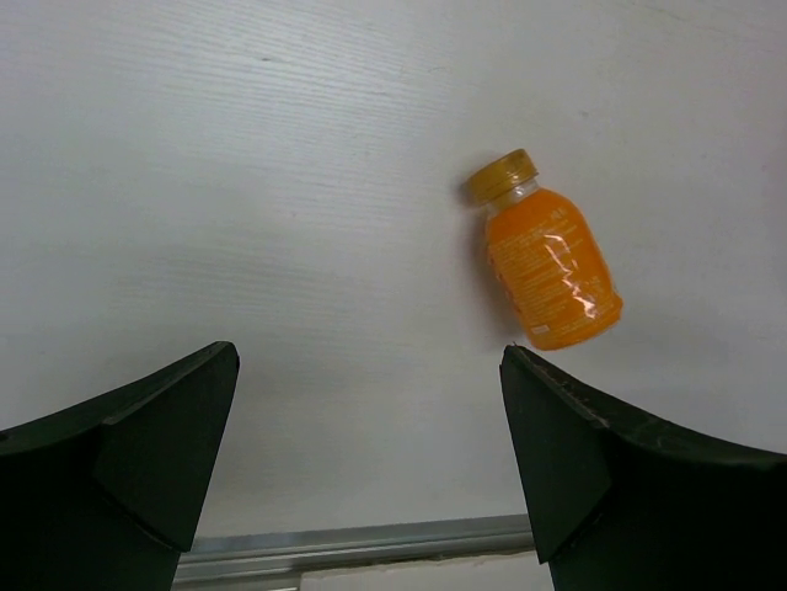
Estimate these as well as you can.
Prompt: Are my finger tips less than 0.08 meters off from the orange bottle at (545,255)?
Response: no

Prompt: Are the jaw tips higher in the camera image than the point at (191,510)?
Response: yes

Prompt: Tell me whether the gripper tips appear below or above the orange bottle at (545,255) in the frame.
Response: below

